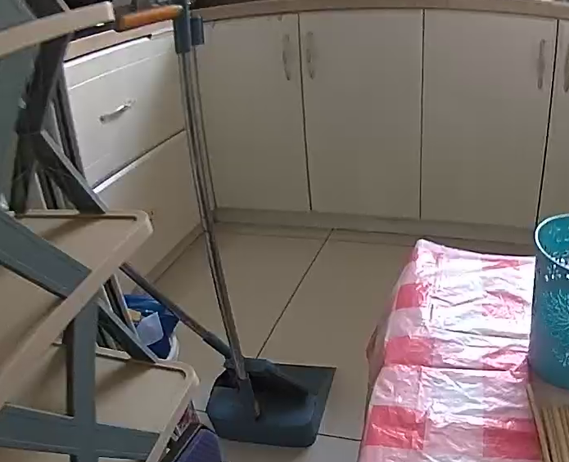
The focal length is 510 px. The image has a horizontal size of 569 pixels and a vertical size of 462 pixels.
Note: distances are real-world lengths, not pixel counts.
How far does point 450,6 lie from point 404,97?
11.94 inches

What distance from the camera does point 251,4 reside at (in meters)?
1.445

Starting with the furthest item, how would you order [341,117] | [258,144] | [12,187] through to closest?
[258,144] > [341,117] > [12,187]

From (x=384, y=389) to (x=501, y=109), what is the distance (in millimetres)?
1081

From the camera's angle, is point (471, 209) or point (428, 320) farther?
point (471, 209)

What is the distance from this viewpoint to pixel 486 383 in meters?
0.485

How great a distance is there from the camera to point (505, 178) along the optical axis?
4.580 ft

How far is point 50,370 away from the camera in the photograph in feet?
1.619

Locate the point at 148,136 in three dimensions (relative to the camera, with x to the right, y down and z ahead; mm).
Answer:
(-416, -284, 1461)

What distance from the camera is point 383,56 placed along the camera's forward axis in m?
1.373

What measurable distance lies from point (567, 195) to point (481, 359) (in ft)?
3.479

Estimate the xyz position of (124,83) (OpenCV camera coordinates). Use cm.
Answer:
(-45.9, -40.4, 131.0)

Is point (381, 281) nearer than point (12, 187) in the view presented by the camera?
No

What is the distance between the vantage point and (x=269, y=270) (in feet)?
5.107

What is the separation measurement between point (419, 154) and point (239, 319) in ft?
2.339

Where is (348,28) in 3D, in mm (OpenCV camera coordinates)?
(156, -588, 1373)

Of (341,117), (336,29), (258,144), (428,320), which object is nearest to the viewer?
(428,320)

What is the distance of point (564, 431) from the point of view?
0.407 m

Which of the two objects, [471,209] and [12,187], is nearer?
[12,187]

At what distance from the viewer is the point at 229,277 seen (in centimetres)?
155.7

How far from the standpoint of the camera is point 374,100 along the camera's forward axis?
4.736 feet

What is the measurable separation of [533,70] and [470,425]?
3.684 ft

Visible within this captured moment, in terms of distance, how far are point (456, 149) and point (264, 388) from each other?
2.934ft
